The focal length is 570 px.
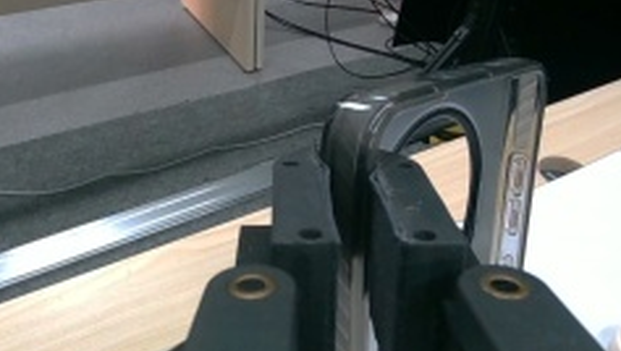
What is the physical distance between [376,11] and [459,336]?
225.9 cm

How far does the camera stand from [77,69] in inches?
70.78

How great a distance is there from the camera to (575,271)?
41.1cm

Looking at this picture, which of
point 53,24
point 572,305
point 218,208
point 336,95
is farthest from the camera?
point 53,24

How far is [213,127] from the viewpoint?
1611mm

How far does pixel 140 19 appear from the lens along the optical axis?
2.075 meters

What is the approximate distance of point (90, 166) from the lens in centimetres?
145.3

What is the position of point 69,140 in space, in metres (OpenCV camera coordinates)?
(-0.656, -0.097, 1.524)

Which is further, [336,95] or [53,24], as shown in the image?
[53,24]

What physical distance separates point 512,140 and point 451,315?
0.075 meters

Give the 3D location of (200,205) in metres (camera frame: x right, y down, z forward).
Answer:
(-0.267, 0.072, 1.374)

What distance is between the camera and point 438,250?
77 mm

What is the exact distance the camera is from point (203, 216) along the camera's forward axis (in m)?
1.352

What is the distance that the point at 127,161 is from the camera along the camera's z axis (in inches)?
58.26

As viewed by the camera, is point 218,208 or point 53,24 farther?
point 53,24

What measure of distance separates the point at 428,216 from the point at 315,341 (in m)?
0.024

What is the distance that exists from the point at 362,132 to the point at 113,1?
231.6 centimetres

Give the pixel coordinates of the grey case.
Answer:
(475,145)
